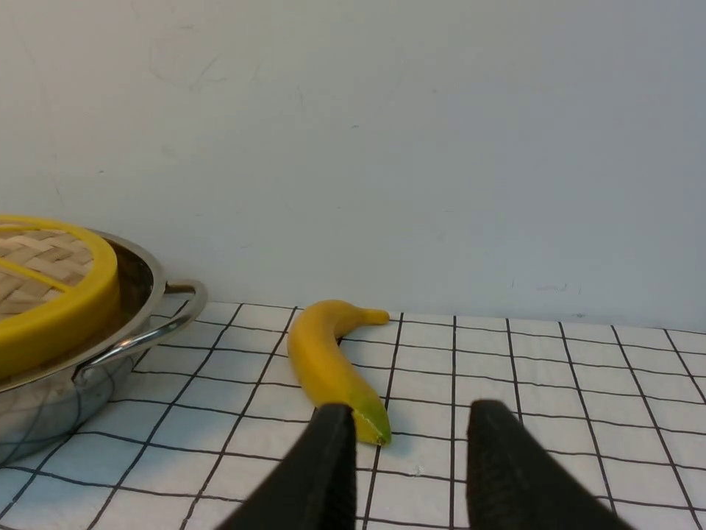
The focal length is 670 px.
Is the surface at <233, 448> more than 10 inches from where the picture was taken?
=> Yes.
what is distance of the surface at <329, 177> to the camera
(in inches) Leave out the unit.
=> 22.5
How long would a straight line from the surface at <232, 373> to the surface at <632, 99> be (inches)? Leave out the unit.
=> 14.7
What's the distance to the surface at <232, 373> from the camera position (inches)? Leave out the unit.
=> 20.0
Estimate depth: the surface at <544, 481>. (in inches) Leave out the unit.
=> 3.3
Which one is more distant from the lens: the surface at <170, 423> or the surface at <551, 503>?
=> surface at <170, 423>
